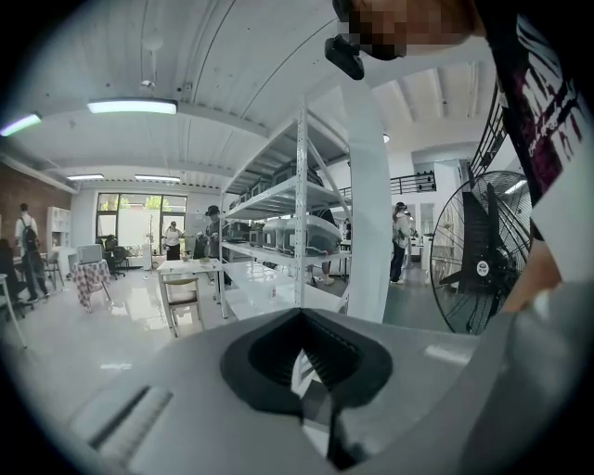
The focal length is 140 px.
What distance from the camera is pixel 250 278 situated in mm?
1571

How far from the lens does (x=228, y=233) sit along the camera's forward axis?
185.5 centimetres

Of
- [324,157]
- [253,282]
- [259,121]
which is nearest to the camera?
[324,157]

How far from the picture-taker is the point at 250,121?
1651 mm

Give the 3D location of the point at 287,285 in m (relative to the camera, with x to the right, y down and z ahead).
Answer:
(-0.112, 0.503, 1.430)

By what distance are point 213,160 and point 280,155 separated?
8.548ft

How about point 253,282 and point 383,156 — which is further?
point 253,282

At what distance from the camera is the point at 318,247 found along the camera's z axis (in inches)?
32.02

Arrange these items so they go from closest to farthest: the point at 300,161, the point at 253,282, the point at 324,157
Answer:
the point at 300,161 → the point at 324,157 → the point at 253,282

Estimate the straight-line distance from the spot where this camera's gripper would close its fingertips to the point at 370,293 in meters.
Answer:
0.891

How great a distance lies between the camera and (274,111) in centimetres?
151.0

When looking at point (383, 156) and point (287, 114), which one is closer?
point (383, 156)

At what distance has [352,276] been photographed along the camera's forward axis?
909 millimetres

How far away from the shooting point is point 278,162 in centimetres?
121.2

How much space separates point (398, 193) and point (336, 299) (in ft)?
19.658

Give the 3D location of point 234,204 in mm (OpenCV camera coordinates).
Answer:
(-861, -451, 1776)

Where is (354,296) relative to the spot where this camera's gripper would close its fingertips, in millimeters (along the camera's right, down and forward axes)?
(382, 355, 783)

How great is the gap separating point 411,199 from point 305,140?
19.950 ft

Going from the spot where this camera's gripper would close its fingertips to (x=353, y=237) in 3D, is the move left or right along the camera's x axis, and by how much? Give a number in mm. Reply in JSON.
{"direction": "right", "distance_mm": 364}

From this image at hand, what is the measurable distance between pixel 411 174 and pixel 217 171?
697.9cm

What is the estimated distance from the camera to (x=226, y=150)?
2.365 m

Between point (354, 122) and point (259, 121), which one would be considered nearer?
point (354, 122)

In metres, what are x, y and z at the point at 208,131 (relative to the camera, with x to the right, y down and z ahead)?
(-1.456, -1.737, 1.719)

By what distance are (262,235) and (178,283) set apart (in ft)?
3.296

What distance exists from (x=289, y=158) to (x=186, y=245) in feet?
13.939

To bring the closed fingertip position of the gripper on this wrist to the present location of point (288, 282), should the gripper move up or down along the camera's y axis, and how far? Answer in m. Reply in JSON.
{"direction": "down", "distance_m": 0.446}

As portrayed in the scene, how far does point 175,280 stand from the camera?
1.111 metres
